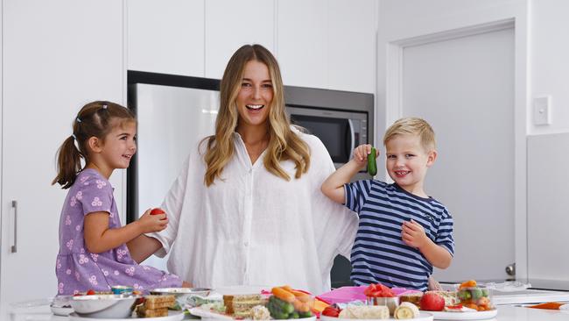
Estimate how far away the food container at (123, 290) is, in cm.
154.9
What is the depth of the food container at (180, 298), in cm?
165.0
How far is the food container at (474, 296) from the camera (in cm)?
158.7
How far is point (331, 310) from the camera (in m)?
1.466
